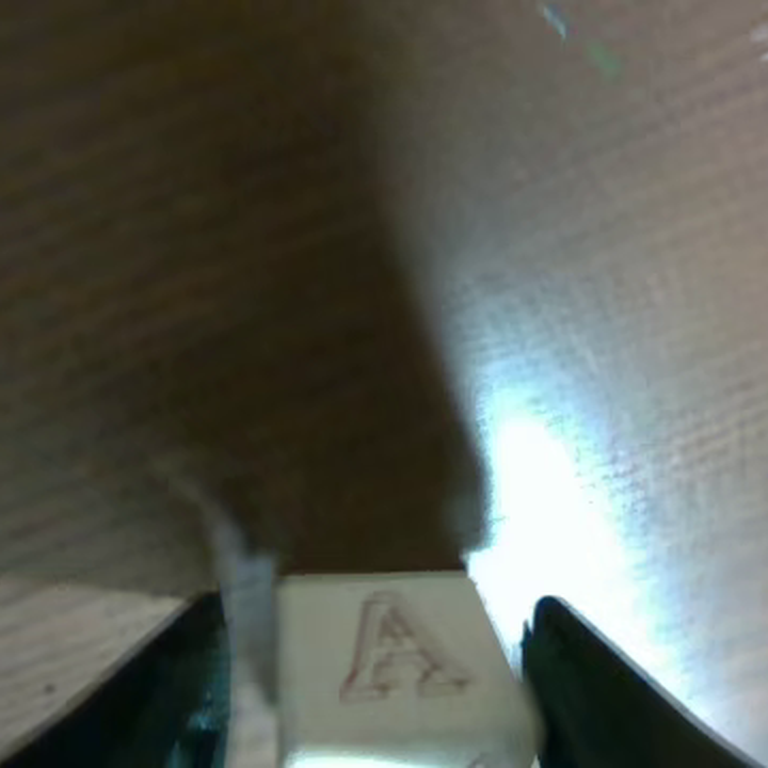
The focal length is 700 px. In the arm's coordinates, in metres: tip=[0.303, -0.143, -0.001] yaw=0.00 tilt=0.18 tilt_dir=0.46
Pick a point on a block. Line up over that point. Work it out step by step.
Block: pixel (404, 696)
Where the gripper would land: (371, 630)
Gap right in the picture ≈ 0.001 m
Gap up in the picture ≈ 0.003 m
Picture right, in the arm's axes = (cos(yaw), sin(yaw)) = (cos(0.00), sin(0.00)) = (1.000, 0.000)
Picture up, in the arm's axes = (-sin(yaw), cos(yaw)) = (0.000, 1.000)
Move = gap right · picture right + gap up · picture up = 0.001 · (1.000, 0.000) + 0.003 · (0.000, 1.000) = (0.001, 0.003) m
New position = tip + move = (0.303, -0.143) + (0.001, 0.003) = (0.304, -0.140) m
Length of the move = √(0.001² + 0.003²) = 0.003 m
Lined up already (within 0.02 m)? 0.003 < 0.02, so yes
